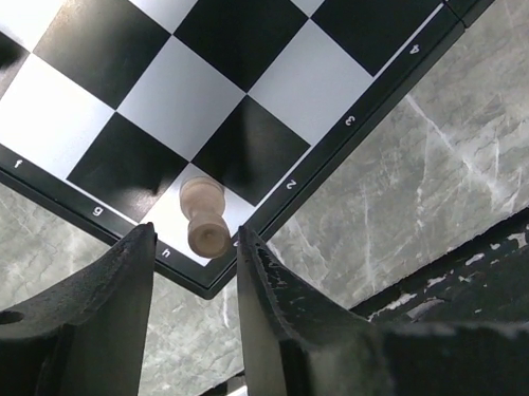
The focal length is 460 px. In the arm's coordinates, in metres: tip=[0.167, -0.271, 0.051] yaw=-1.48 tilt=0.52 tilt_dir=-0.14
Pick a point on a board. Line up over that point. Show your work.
Board: pixel (207, 50)
Where the gripper would land: (196, 235)
Error right in the image ~ 0.006 m
Error up in the image ~ 0.057 m
Image right, in the arm's axes = (cos(yaw), sin(yaw)) = (cos(-1.48), sin(-1.48)) = (0.091, -0.996)
Image up, in the arm's axes = (-sin(yaw), cos(yaw)) = (0.996, 0.091)
Move = error right * image right + error up * image up = 0.006 * (0.091, -0.996) + 0.057 * (0.996, 0.091) = (0.057, -0.001) m
Target = tip + move = (0.167, -0.271) + (0.057, -0.001) = (0.224, -0.272) m
Length of the move = sqrt(0.057**2 + (-0.001)**2) = 0.057 m
Lined up already (within 0.02 m)? 0.057 >= 0.02, so no
